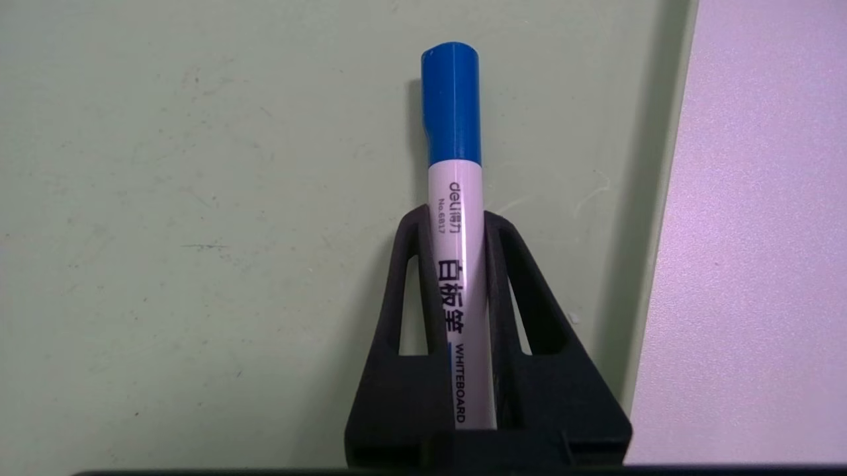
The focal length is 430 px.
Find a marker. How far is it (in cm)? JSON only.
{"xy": [448, 61], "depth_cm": 11.0}
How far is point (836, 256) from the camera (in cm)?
11.8
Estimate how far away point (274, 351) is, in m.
0.112
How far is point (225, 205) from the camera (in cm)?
12.1
